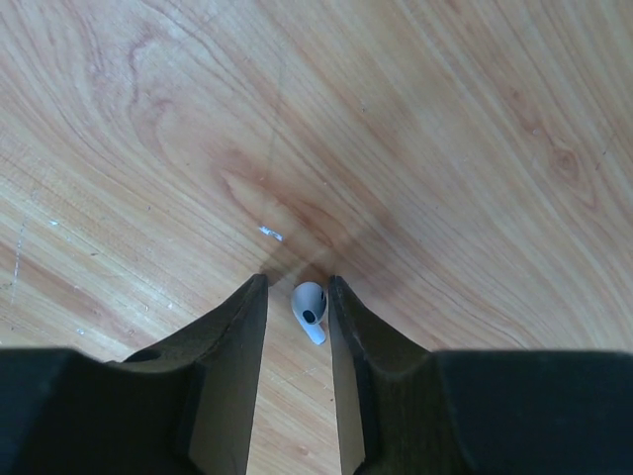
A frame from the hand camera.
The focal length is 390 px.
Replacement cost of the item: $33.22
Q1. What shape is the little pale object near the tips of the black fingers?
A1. It has a rounded head with a short, straight stem.

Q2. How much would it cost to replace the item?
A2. $33.22

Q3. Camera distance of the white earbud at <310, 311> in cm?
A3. 15.3 cm

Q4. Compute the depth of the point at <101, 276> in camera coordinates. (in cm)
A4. 15.3 cm

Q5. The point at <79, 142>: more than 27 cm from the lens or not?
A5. No

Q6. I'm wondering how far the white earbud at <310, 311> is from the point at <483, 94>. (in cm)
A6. 9.7 cm

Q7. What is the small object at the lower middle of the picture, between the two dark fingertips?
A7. A white earbud

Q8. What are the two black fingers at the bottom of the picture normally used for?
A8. Gripping and picking things up

